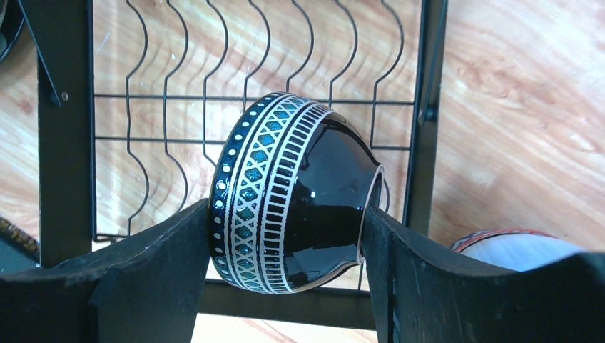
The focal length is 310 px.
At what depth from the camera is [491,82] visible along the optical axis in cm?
25.5

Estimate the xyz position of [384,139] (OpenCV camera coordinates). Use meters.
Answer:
(0.074, -0.026, 0.268)

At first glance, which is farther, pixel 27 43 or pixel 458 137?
pixel 27 43

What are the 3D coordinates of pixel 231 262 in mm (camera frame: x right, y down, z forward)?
(-28, 39, 127)

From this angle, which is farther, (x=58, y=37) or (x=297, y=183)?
(x=58, y=37)

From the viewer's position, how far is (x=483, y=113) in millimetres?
258

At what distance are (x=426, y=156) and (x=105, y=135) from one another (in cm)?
29.2

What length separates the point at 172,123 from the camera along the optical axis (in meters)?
0.288

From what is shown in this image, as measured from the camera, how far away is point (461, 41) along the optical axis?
0.834 feet

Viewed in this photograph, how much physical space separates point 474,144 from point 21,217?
44.8 centimetres

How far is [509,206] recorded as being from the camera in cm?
26.3

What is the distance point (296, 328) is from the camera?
0.967 feet

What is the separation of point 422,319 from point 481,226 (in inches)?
9.24

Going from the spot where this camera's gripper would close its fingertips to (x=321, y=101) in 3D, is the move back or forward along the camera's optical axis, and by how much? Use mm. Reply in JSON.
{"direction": "forward", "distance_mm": 121}

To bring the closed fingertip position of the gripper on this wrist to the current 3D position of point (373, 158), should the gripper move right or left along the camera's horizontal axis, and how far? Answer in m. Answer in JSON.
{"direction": "right", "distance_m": 0.042}

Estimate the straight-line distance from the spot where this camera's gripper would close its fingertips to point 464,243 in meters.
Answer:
0.147

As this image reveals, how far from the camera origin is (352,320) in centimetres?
23.7

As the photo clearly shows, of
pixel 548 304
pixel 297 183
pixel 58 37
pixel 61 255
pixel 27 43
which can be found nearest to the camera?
pixel 548 304

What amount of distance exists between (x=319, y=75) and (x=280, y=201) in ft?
0.586

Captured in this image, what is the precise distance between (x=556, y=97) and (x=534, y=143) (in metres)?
0.041

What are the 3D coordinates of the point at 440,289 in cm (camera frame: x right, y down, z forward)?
(2.9, 2.5, 6.3)

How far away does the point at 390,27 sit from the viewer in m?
0.258

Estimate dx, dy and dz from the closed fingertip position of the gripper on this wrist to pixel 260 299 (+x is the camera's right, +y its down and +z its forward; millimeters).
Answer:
(-27, 89, 103)

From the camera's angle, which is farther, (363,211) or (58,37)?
(58,37)

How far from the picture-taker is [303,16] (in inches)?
10.41

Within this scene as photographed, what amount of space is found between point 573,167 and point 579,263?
0.295 m

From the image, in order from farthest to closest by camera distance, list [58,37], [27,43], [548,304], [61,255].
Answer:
[27,43] → [61,255] → [58,37] → [548,304]
